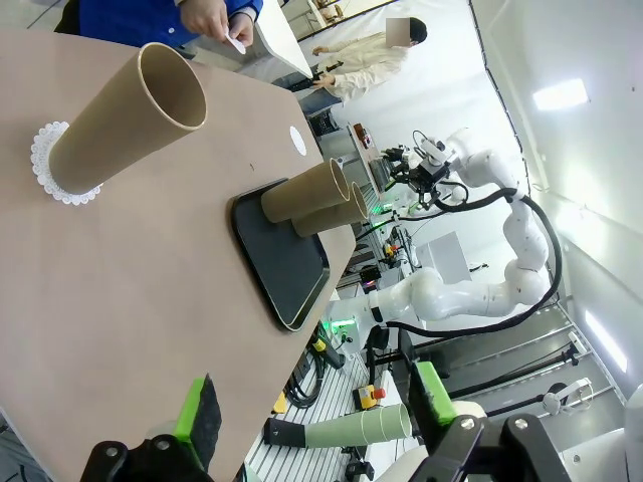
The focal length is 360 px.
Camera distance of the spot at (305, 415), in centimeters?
86.7 centimeters
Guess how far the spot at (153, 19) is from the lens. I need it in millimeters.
576 millimeters
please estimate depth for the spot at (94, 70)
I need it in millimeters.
372 millimeters
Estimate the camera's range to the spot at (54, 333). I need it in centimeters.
25.1 centimeters
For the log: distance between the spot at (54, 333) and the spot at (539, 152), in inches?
172.3 inches
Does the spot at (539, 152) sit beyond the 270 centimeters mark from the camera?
Yes
